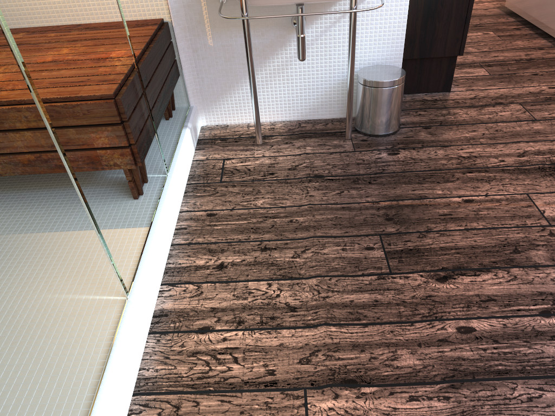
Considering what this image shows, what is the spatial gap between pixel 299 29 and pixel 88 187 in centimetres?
120

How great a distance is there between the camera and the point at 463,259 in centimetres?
159

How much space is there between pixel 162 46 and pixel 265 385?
4.59ft

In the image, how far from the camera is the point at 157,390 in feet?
4.20

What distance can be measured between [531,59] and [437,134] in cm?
125

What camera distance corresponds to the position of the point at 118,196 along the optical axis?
1.33 m

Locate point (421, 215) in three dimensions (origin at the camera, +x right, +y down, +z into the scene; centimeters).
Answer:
(54, -4, 179)

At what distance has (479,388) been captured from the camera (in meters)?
1.23

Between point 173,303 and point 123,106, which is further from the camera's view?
point 173,303

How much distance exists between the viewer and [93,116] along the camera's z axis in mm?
1194

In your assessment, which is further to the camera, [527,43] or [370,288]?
[527,43]

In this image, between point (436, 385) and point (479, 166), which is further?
point (479, 166)

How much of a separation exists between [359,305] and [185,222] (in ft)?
2.49

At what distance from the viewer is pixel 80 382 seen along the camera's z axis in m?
1.04

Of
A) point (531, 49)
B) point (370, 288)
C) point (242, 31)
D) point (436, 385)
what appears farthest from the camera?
point (531, 49)

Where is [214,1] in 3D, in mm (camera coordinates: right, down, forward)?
(-280, -1000, 2131)

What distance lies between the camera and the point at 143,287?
4.63ft

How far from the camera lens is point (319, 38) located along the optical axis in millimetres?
2240

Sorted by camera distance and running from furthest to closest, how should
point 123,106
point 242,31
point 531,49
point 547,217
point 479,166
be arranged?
point 531,49 → point 242,31 → point 479,166 → point 547,217 → point 123,106

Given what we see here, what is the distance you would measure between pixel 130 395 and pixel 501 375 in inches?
38.2

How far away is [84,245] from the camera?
109 cm

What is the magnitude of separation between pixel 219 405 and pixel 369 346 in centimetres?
44

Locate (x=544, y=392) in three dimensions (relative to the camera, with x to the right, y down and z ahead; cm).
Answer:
(67, 42, 120)
